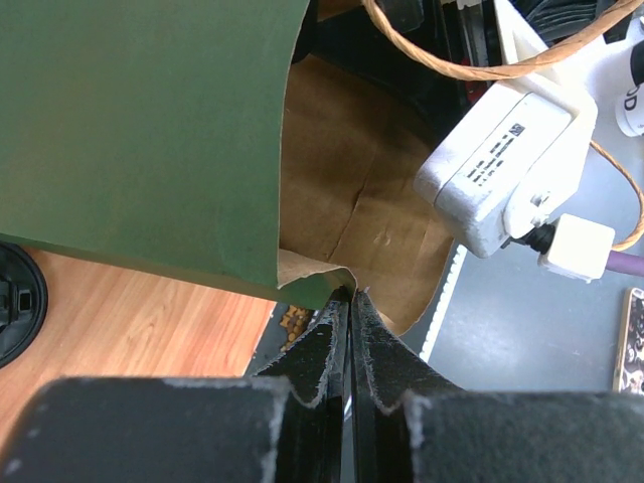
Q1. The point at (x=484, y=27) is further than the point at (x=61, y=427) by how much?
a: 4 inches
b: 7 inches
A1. a

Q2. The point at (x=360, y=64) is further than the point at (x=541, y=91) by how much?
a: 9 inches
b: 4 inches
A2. b

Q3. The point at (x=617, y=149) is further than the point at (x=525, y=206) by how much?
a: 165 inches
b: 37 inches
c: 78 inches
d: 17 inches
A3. d

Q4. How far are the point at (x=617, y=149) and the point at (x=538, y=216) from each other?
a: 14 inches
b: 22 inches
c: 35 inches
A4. b

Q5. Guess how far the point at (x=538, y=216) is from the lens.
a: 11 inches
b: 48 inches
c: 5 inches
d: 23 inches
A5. c

